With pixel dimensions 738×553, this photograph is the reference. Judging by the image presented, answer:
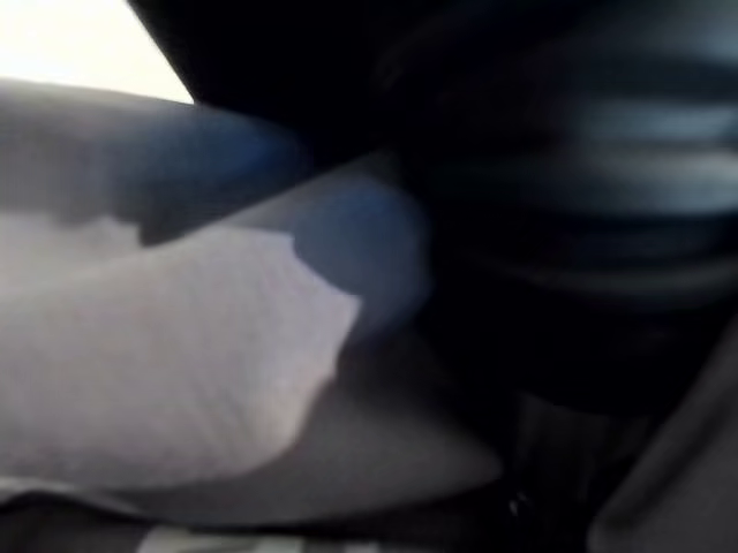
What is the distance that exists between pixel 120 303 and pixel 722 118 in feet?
0.376

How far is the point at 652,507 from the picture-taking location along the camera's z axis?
0.213 feet

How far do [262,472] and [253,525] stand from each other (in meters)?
0.013

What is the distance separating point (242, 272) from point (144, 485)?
0.040m

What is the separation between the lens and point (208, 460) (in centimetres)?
5.9

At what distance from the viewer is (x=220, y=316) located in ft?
0.208

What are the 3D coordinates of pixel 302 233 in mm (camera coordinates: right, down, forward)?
(-15, -13, 70)

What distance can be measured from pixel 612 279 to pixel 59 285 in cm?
10.7

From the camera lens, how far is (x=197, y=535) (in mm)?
69

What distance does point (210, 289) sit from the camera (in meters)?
0.064

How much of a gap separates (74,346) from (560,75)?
0.317ft

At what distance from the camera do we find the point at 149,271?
0.064m

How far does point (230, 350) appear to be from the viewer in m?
0.062

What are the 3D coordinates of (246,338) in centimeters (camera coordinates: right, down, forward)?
(-2.3, 0.7, 6.3)

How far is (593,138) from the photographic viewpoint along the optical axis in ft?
0.231

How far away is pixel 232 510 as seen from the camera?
62 mm

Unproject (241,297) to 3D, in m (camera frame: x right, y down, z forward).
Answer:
(-0.024, 0.000, 0.065)

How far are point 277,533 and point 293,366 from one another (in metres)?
0.034
